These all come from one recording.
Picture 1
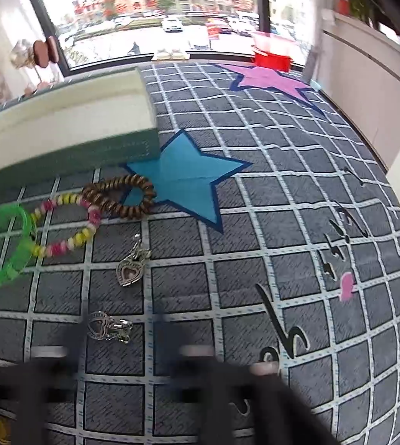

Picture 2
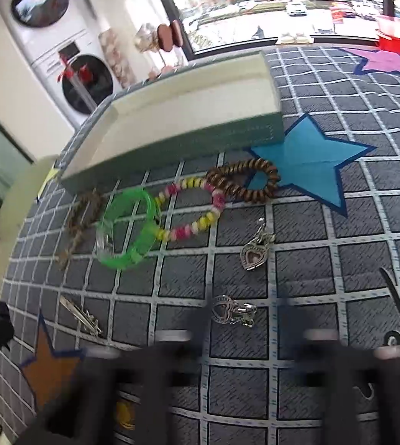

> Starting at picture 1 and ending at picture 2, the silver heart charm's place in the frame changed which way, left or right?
right
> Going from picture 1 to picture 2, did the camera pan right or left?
left
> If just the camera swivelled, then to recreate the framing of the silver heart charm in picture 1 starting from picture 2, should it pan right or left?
right
